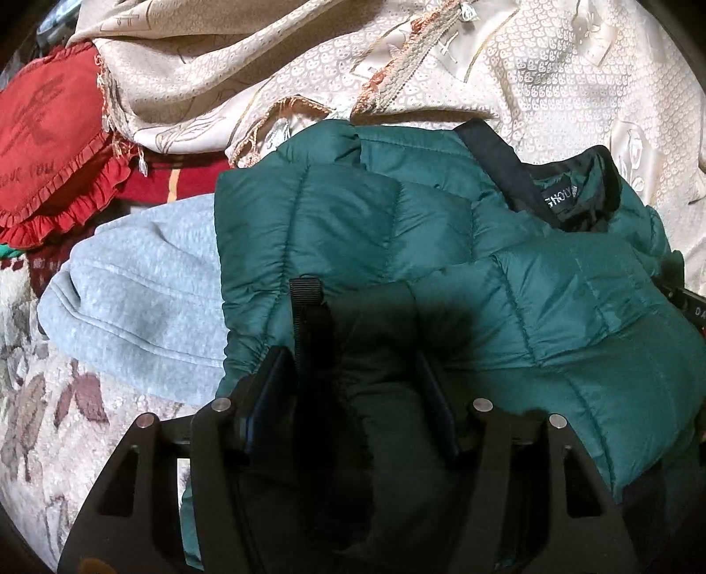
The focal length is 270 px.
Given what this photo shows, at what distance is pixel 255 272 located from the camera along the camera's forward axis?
121 mm

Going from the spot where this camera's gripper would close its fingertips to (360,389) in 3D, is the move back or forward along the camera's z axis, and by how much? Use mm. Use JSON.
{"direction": "back", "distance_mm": 33}

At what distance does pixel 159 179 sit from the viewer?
0.742 ft

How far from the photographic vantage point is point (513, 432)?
0.06m

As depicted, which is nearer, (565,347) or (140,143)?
(565,347)

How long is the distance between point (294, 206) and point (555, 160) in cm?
24.2

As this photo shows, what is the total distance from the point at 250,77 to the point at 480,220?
0.24m

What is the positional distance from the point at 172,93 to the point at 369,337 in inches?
11.43

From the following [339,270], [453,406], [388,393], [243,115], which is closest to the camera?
[453,406]

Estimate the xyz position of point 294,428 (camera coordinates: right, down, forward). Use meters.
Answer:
(-0.019, 0.048, 0.084)

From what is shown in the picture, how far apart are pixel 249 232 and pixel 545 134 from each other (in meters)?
0.28

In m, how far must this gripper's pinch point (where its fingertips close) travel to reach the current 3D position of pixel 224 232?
0.10

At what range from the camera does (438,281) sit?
0.12 m

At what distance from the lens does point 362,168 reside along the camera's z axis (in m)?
0.15

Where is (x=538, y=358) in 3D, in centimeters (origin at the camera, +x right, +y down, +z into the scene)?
(8.8, 3.2, 10.3)

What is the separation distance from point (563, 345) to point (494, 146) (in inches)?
5.74

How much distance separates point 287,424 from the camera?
84 millimetres

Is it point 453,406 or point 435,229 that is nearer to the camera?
point 453,406

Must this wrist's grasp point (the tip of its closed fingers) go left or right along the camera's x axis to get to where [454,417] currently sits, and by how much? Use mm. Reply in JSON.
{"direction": "right", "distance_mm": 30}

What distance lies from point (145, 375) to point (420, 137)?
22.7 cm

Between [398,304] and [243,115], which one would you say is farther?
[243,115]

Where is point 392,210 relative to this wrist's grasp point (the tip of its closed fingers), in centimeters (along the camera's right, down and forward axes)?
(2.2, -7.5, 0.4)

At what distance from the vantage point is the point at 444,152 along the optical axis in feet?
0.53

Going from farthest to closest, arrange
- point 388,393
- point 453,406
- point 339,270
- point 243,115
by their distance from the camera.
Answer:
point 243,115 > point 339,270 > point 388,393 > point 453,406

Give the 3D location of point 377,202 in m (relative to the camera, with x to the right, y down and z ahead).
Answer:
(0.014, -0.044, 0.132)

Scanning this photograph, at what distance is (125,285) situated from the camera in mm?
125

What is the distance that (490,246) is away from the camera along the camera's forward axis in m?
0.12
